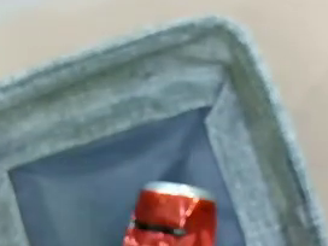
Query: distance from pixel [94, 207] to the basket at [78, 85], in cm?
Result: 9.2cm
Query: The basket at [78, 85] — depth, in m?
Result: 0.317m
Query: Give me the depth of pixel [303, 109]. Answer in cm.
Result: 35.6cm
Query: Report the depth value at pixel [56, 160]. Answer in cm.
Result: 33.2cm
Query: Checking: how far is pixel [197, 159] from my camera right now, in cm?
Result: 33.4cm
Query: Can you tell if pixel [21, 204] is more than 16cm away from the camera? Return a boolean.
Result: true
